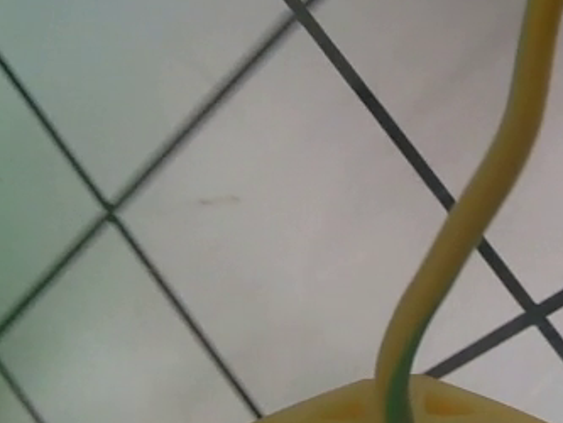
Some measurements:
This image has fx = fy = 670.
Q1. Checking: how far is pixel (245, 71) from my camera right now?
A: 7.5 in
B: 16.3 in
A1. A

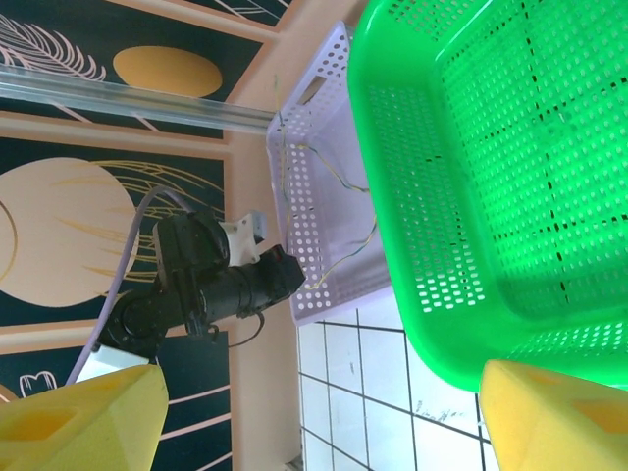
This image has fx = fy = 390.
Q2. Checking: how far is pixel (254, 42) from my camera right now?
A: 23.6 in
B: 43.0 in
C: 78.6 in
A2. A

